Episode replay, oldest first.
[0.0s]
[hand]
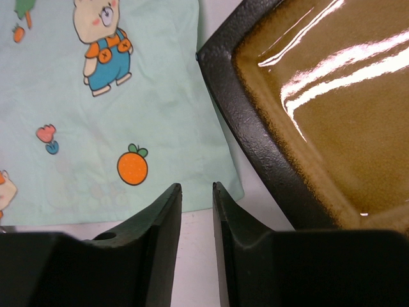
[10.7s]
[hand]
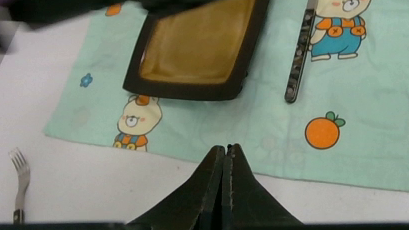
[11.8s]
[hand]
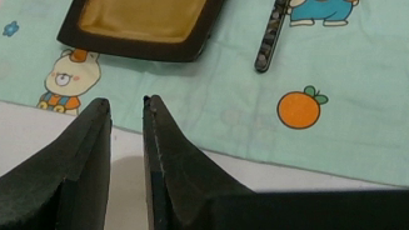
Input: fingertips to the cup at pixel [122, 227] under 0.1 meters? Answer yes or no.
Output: no
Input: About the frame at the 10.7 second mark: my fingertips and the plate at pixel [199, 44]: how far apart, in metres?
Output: 0.394 meters
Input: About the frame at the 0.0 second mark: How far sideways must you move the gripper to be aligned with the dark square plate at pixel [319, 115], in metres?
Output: right by 0.081 meters
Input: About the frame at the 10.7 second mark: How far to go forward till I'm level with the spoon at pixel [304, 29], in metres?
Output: 0.274 meters
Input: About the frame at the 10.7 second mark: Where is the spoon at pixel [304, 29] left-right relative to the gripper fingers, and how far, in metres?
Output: right by 0.079 meters
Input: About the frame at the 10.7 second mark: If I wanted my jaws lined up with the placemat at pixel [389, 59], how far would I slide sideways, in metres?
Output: right by 0.155 meters
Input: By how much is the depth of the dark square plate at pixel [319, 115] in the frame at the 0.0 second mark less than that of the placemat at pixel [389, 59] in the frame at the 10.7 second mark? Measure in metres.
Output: 0.229 meters
